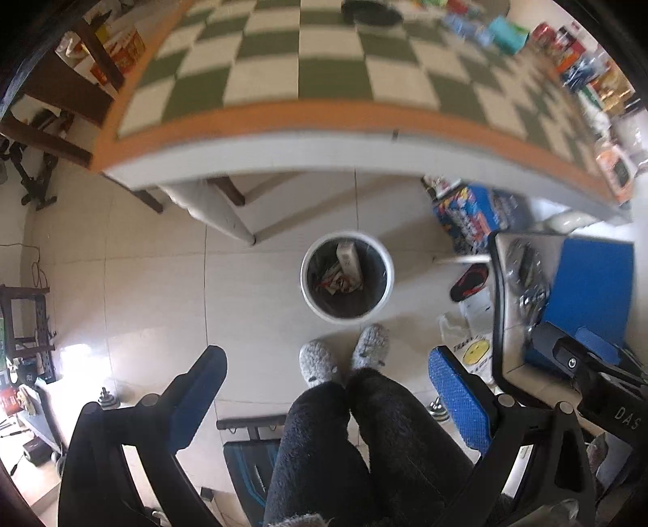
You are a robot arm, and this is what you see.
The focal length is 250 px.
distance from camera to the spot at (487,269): 95.4 centimeters
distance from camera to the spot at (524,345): 51.0 centimeters
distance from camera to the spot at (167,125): 18.0 centimeters
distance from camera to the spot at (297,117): 18.7 centimeters
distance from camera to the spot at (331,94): 19.2 centimeters
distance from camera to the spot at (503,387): 49.3 centimeters
